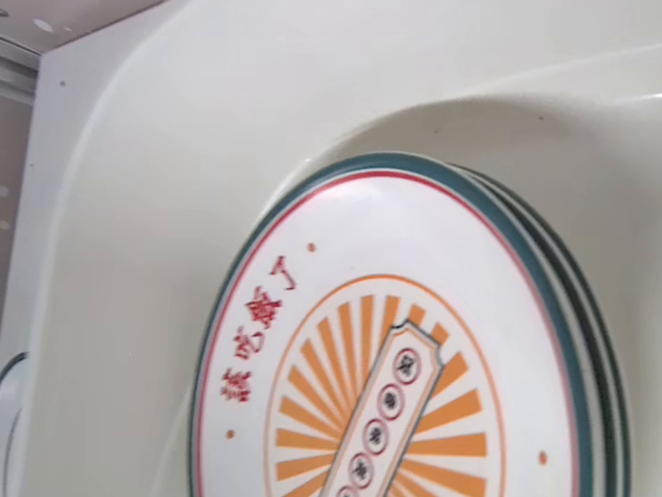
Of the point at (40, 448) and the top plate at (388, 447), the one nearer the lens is the top plate at (388, 447).
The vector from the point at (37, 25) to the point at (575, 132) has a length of 0.510 m.
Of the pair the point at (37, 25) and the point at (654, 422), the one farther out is the point at (37, 25).
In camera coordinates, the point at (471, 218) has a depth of 0.173 m.
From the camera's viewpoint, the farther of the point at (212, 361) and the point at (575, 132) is the point at (212, 361).
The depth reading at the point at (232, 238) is 0.282 m.
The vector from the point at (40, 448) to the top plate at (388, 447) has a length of 0.134 m.
